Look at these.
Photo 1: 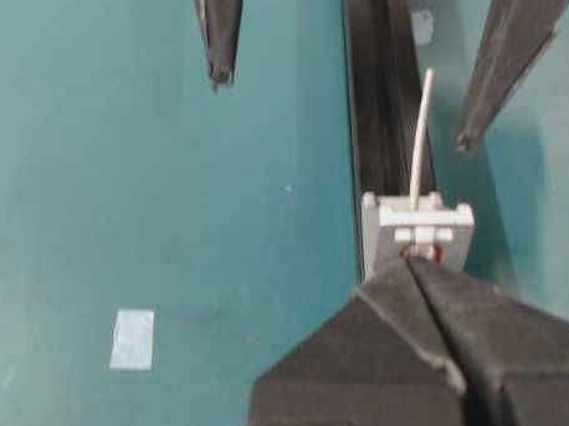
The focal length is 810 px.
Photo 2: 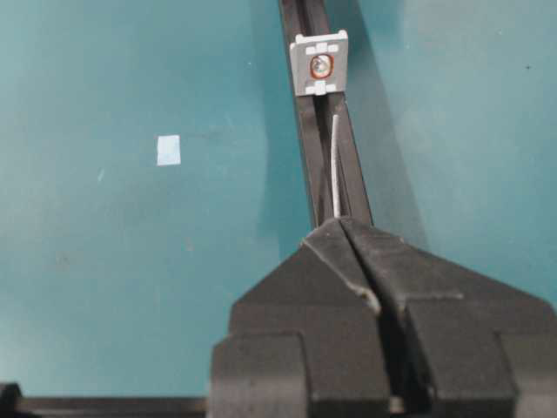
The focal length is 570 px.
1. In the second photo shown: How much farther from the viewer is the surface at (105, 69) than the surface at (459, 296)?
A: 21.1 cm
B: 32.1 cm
A
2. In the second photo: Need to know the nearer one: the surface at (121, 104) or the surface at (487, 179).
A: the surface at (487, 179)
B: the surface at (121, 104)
A
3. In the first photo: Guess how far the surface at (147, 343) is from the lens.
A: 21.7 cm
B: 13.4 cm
A
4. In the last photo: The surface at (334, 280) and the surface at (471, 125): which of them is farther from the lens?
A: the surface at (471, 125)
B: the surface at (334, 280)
A
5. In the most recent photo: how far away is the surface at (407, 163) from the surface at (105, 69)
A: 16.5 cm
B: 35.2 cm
A
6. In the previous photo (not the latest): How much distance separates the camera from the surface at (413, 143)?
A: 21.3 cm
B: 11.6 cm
A
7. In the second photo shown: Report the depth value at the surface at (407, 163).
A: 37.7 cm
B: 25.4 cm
B
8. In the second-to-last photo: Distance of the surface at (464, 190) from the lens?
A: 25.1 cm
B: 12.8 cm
A
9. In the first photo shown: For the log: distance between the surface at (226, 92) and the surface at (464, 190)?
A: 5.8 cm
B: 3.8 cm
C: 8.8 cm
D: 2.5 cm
C
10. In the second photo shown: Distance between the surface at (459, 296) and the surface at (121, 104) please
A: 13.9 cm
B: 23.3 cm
B
